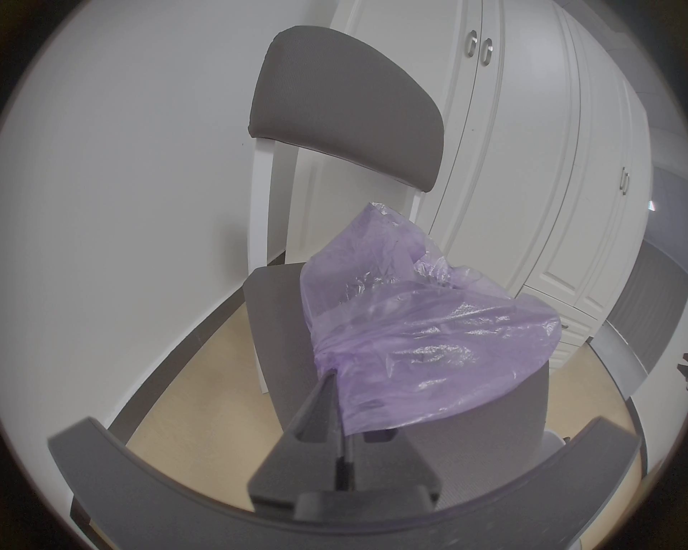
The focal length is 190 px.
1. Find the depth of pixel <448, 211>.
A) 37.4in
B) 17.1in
B)
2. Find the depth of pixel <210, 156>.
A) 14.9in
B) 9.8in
A)
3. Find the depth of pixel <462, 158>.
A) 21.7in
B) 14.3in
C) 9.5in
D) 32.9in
B)
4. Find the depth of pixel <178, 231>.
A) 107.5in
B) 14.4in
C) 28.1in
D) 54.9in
B)
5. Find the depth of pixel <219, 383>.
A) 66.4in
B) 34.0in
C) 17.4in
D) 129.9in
C)
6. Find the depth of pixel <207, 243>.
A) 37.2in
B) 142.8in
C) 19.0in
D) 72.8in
C)
